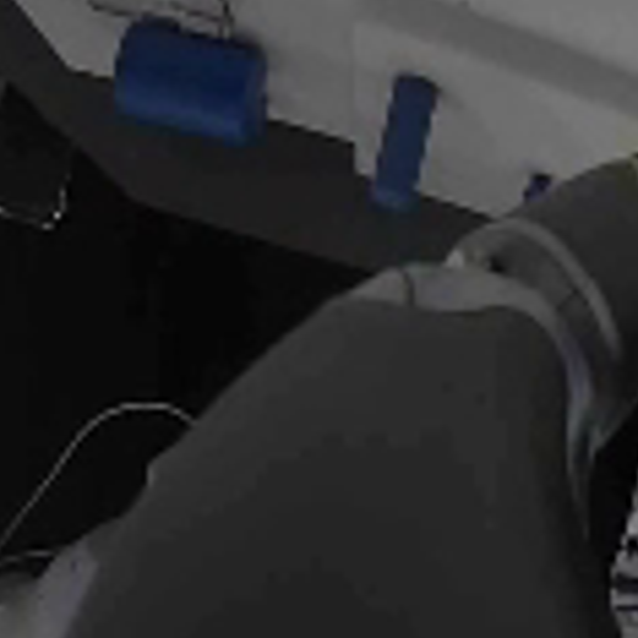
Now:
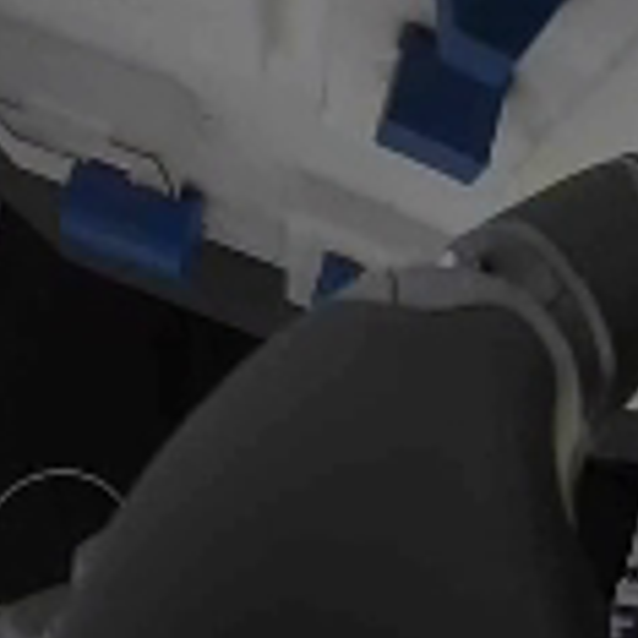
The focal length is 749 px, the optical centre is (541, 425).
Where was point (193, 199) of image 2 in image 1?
[252, 54]
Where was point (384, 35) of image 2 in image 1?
out of view
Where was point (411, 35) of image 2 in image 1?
out of view
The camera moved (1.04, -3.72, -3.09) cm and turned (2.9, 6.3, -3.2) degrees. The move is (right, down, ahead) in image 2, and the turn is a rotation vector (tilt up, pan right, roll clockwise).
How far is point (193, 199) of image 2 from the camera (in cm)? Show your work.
Same point in image 1: (252, 54)
Lens distortion: too large to triangulate
Depth by eye: about 30.6 cm
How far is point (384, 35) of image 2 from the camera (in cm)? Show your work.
Same point in image 1: out of view, so can't triangulate
Depth by eye: about 14.0 cm
